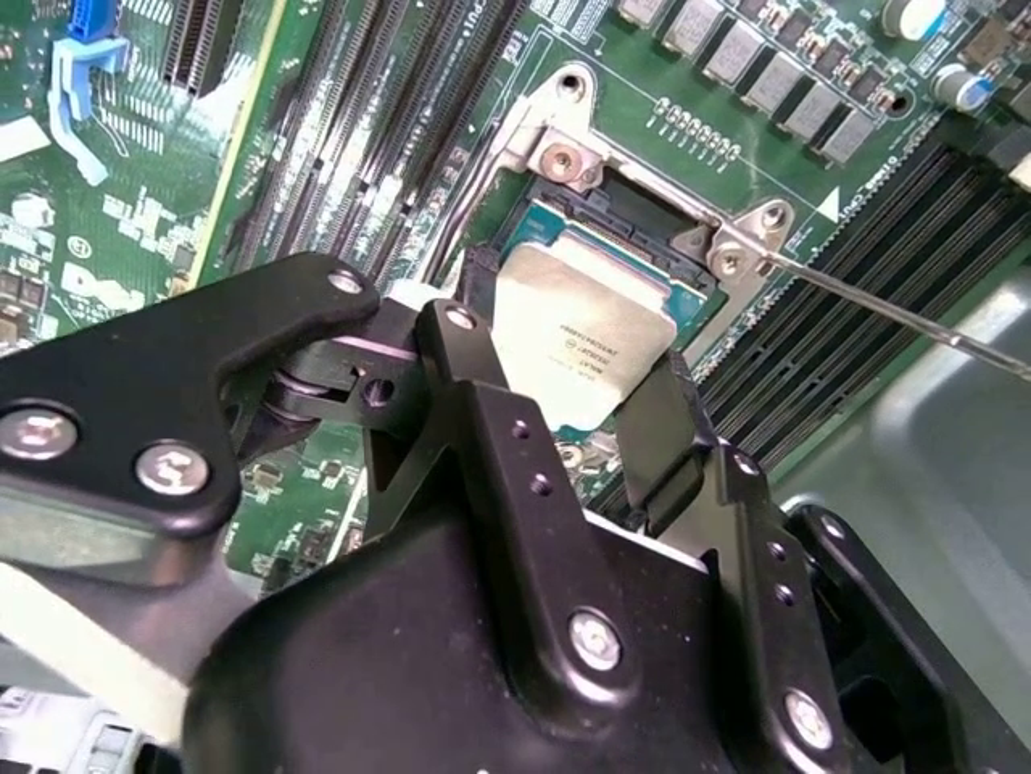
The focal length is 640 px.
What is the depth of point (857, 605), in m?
0.102
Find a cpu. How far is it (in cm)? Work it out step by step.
Position in the image: (580, 339)
Opposite edges: (496, 280), (645, 373)
Span in pixels = √((645 - 496)² + (373 - 280)²) = 176 px
Real span ≈ 4.1 cm
Depth = focal length · real span / span in pixels = 640 · 4.1 / 176 = 14.9 cm
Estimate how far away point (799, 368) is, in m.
0.171
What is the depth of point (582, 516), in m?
0.077
